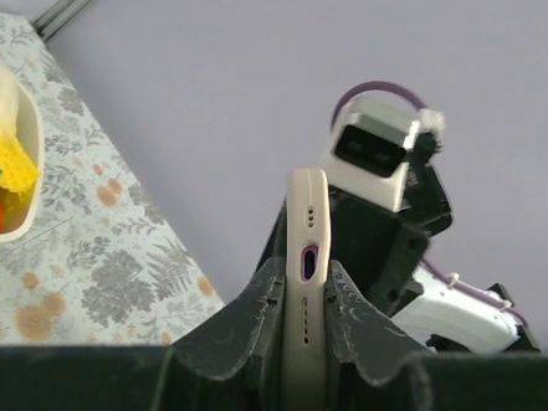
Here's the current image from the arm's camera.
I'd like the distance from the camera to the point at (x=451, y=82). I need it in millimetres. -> 797 millimetres or so.
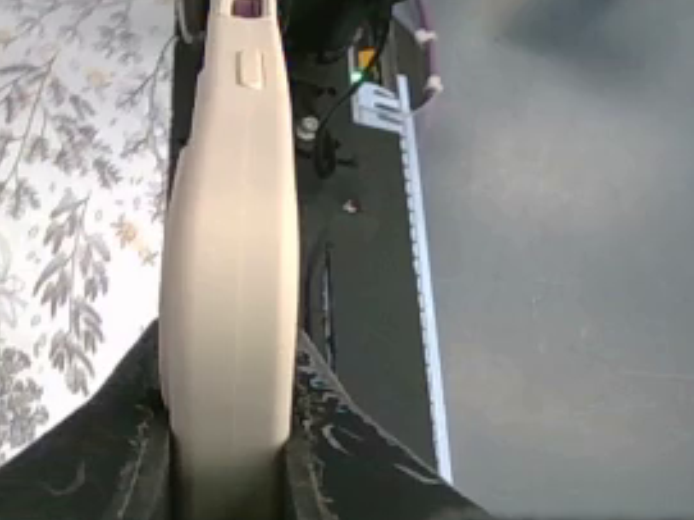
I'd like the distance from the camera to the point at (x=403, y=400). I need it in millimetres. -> 538 millimetres or so.
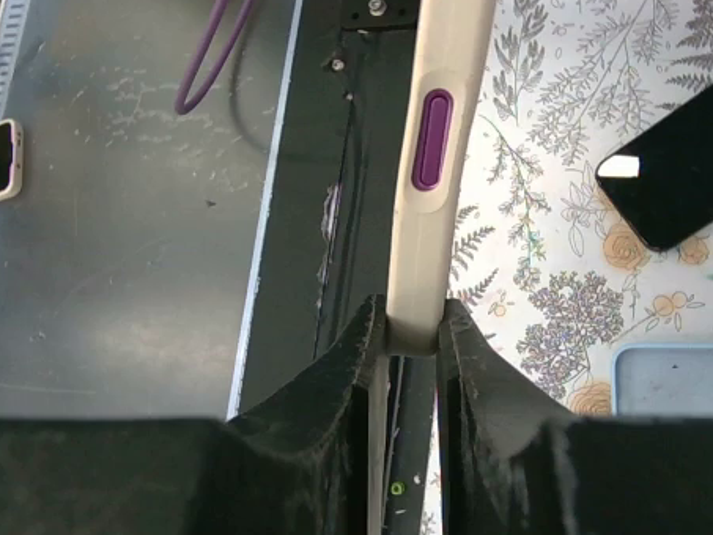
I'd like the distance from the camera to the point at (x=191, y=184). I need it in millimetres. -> 533 millimetres or so.
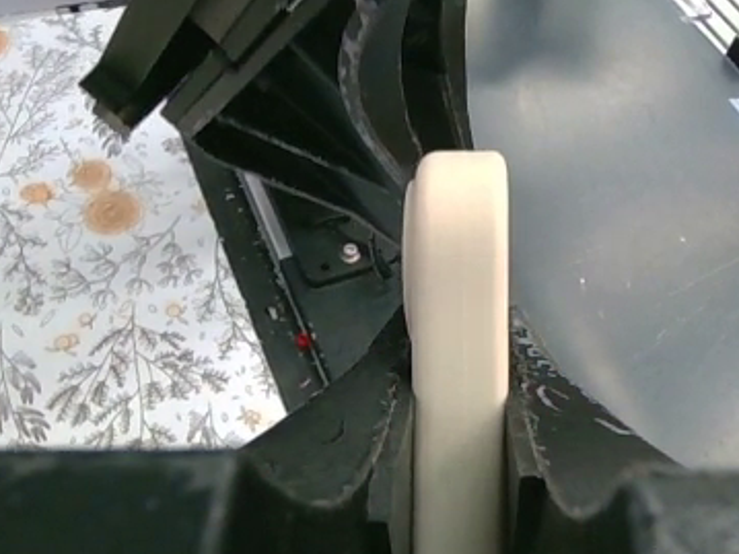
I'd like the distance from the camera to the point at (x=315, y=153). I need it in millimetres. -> 207 millimetres or so.
